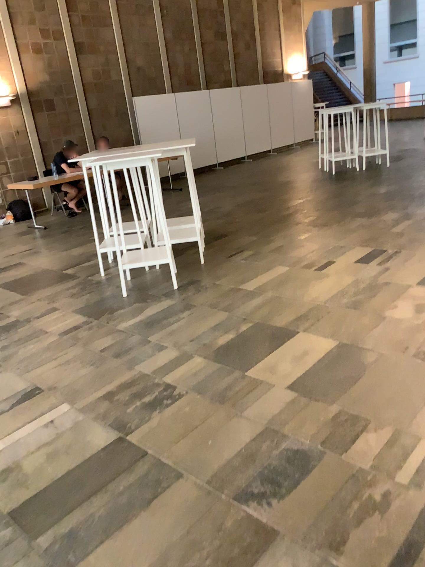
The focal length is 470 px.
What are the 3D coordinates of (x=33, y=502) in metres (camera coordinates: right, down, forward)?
(-0.75, 0.95, 1.99)

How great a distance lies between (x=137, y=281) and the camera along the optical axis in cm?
450

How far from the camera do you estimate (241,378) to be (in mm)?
2713

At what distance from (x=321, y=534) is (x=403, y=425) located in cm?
73

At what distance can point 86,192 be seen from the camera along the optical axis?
15.0 feet

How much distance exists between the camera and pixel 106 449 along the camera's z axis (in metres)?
2.26

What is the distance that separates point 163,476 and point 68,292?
110 inches

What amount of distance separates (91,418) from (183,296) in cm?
166

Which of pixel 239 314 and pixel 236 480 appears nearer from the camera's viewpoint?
pixel 236 480

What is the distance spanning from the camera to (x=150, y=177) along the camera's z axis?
403 centimetres

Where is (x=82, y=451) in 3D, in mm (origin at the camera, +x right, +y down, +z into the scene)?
(-622, 837, 2266)

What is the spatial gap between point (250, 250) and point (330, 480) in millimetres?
3229

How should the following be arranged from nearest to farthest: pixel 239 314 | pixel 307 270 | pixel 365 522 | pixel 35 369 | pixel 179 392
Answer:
pixel 365 522 < pixel 179 392 < pixel 35 369 < pixel 239 314 < pixel 307 270

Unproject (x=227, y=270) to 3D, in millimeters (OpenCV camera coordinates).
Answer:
(157, -67, 4488)

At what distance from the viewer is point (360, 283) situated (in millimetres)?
3783

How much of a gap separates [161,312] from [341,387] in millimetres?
1697

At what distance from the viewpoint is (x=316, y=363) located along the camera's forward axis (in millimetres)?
2760

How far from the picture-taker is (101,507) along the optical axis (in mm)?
1919

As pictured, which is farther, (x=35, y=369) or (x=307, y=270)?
(x=307, y=270)

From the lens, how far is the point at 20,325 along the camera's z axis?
388 centimetres

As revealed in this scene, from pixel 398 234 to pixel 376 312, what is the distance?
1.86 meters

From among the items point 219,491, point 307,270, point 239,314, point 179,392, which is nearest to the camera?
point 219,491

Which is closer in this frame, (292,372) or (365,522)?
(365,522)
